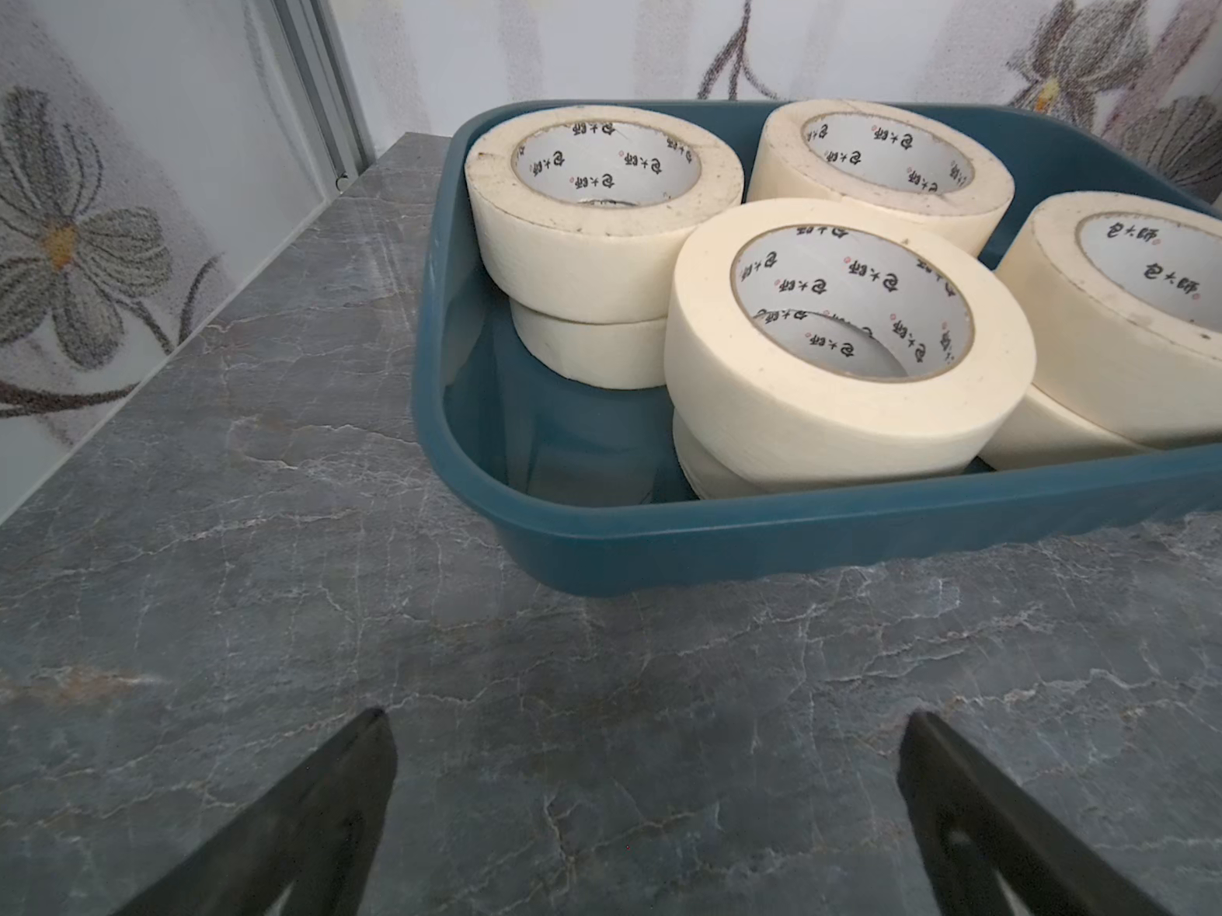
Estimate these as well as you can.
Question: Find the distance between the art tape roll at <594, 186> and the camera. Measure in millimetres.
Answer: It's about 247 millimetres away.

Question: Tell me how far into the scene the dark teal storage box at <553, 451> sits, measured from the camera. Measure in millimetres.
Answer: Its depth is about 225 millimetres.

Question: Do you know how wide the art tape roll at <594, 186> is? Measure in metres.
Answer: roughly 0.091 metres

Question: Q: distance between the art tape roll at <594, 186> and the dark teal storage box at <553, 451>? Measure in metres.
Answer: Roughly 0.121 metres.

